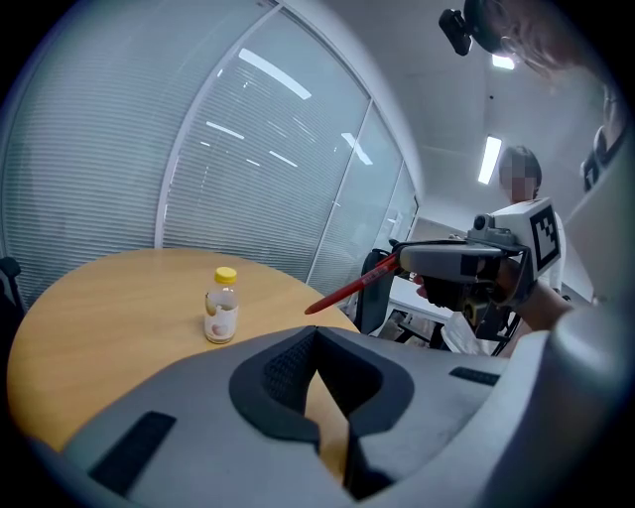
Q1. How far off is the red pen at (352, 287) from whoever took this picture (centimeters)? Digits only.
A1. 15.1

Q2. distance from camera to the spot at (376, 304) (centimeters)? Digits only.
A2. 74.5

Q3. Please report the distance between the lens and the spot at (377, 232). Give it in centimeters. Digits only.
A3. 203.1

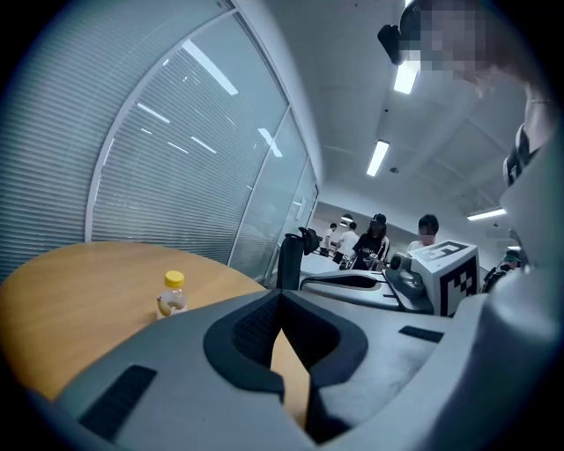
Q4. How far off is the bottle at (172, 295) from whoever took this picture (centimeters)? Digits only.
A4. 21.6

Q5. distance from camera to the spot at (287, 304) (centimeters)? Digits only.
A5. 9.2

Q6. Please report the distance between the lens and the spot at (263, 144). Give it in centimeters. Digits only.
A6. 118.2

